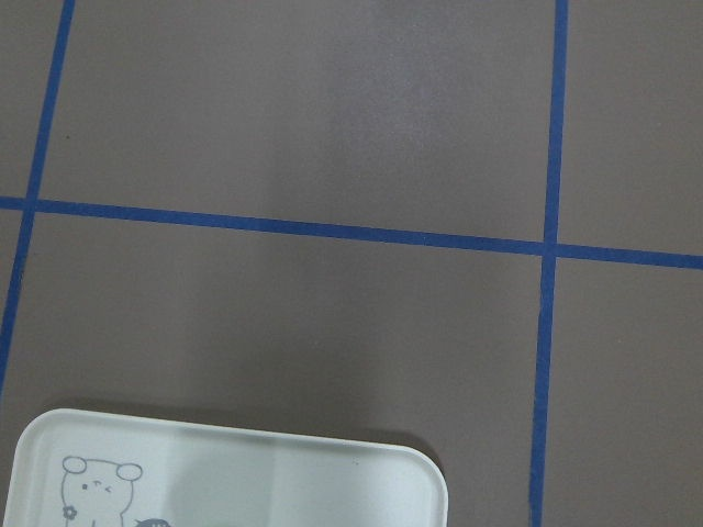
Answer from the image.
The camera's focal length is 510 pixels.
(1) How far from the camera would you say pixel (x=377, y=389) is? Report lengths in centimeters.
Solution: Approximately 37.1 centimeters.
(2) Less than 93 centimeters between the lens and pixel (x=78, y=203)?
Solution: Yep.
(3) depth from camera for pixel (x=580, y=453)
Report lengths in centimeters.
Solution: Approximately 36.0 centimeters.
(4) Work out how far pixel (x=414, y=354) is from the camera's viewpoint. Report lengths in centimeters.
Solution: Approximately 37.3 centimeters.
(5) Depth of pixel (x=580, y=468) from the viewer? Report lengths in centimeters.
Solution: Approximately 35.9 centimeters.
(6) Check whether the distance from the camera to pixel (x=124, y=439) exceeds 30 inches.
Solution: Nope.
